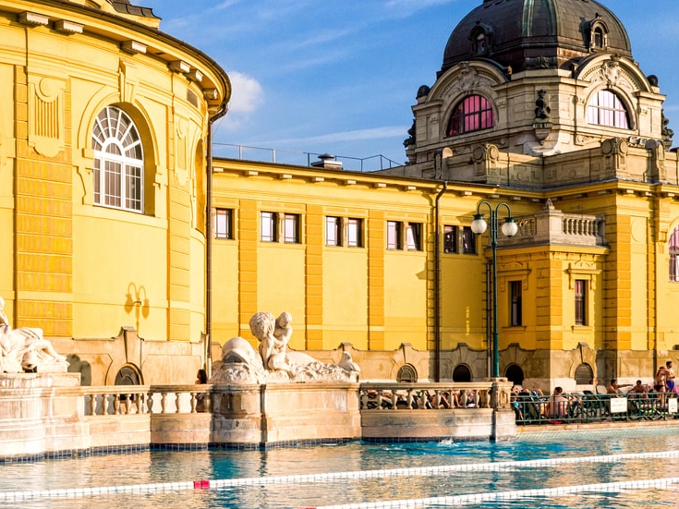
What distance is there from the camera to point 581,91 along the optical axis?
193 ft

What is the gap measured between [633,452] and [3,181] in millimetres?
15715

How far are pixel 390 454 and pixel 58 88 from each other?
12336mm

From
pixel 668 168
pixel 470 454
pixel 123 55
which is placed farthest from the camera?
pixel 668 168

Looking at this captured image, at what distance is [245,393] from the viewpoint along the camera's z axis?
2419 centimetres

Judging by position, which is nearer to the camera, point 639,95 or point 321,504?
point 321,504

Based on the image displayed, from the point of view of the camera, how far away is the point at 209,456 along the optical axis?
22204 millimetres

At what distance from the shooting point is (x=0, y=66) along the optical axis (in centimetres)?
2689

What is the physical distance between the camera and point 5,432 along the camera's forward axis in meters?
19.6

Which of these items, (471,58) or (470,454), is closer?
(470,454)

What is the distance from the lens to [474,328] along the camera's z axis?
53194 mm

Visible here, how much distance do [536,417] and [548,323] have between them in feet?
63.5

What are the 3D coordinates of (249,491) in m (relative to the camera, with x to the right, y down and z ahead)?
(-1.32, 3.49, 16.36)

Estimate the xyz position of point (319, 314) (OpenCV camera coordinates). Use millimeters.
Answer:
(-905, 2541, 47402)

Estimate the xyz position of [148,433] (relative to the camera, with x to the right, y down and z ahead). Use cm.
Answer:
(-401, 376, 2321)

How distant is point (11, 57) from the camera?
2701 centimetres

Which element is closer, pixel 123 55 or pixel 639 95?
pixel 123 55

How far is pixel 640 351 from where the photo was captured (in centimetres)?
5344

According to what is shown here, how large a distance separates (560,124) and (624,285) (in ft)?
30.5

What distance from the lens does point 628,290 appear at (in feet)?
175

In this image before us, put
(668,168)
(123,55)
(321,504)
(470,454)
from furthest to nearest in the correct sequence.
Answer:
(668,168), (123,55), (470,454), (321,504)

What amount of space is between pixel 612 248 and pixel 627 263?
1.02 m

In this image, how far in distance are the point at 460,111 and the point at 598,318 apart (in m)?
14.6
